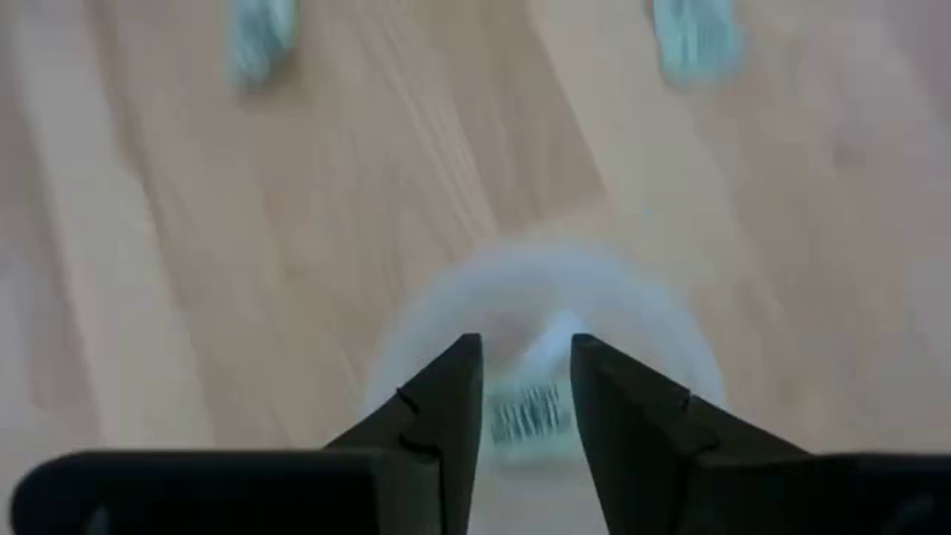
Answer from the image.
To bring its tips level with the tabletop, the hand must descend 95 millimetres.
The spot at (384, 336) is 0 millimetres above the tabletop.
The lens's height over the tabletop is 206 millimetres.
